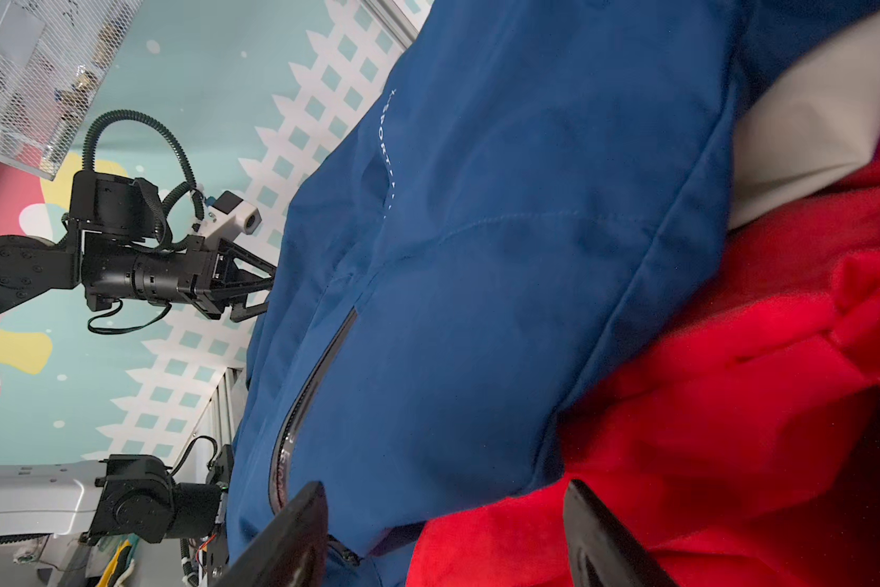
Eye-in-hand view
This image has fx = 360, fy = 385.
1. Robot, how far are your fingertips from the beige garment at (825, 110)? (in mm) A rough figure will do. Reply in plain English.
Distance from the fingertips to the beige garment at (825, 110): 155 millimetres.
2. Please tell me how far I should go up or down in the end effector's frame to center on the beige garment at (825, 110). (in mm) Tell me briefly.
You'd move 90 millimetres up.
